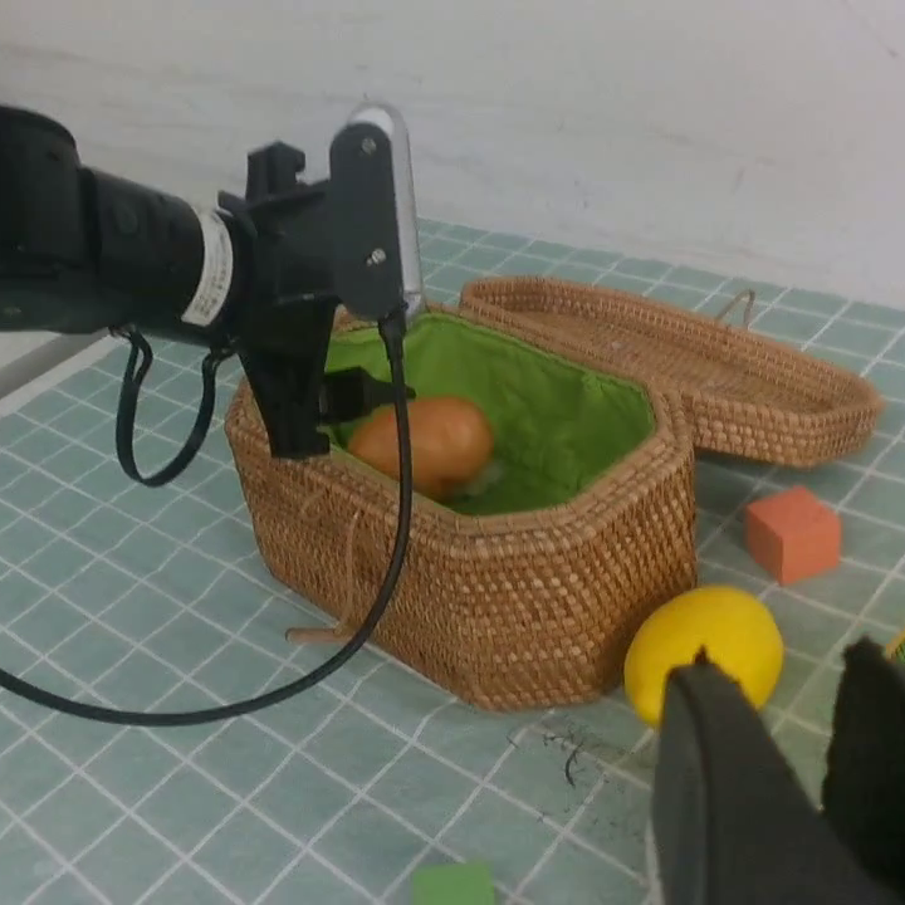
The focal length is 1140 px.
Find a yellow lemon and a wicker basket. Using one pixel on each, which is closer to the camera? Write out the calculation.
Yellow lemon: pixel (718, 620), depth ~ 54.7 cm
Wicker basket: pixel (784, 410), depth ~ 63.8 cm
Compare the depths: 54.7 < 63.8
Answer: yellow lemon
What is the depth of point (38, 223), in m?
0.382
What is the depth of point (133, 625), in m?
0.733
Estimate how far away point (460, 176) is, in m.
1.101
